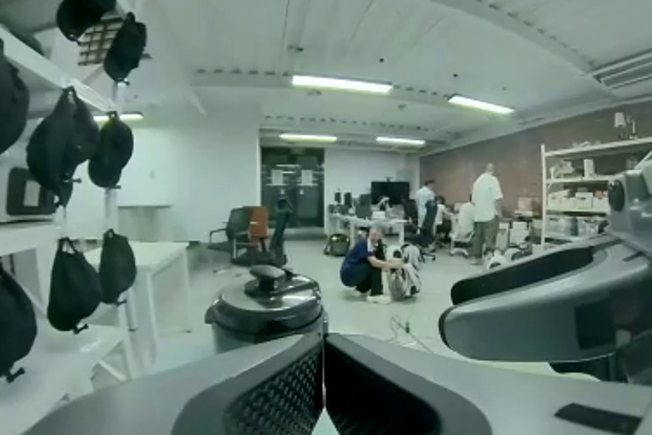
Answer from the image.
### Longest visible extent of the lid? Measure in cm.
22.2 centimeters

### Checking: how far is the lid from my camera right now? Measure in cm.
54.5 centimeters

